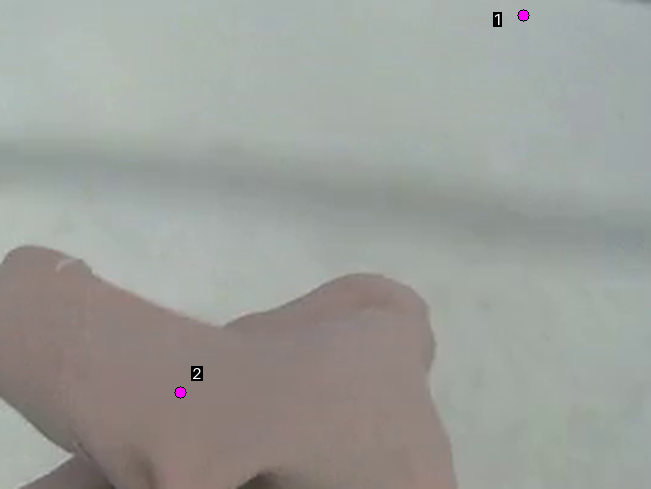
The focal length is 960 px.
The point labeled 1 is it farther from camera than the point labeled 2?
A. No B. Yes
B
